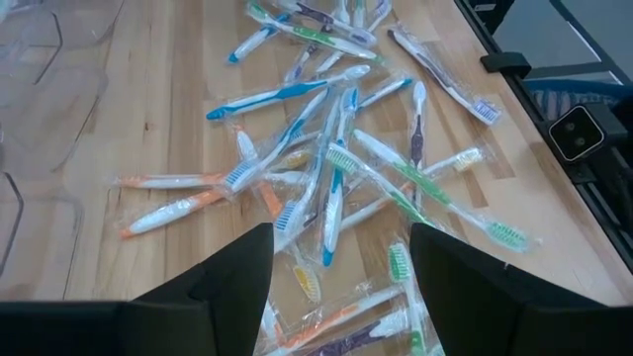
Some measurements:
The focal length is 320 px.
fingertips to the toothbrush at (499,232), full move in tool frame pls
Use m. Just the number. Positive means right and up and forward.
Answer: 0.135, -0.071, 0.129
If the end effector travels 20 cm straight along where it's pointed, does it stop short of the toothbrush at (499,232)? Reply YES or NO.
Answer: NO
